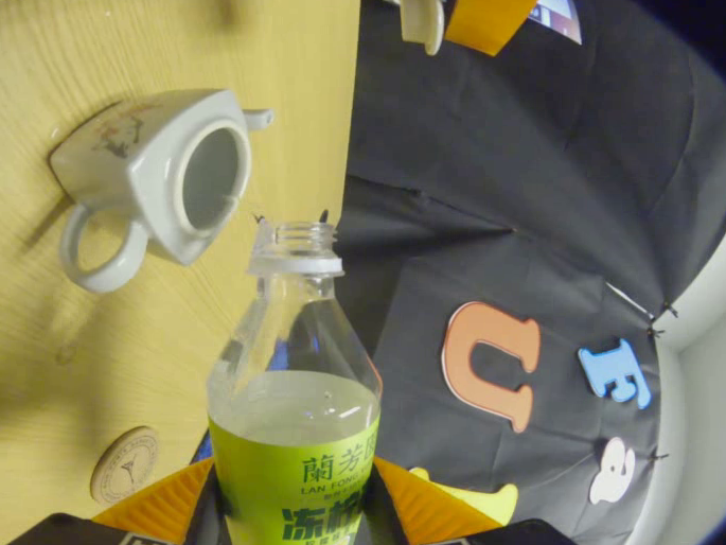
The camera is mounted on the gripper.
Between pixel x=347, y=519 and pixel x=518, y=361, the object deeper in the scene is pixel x=518, y=361.
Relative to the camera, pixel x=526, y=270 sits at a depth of 845 mm.
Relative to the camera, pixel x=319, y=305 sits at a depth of 105 mm.
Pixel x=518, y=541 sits 57 mm from the camera.
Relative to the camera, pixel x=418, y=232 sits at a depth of 851 mm.
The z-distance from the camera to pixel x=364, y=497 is 103 mm.
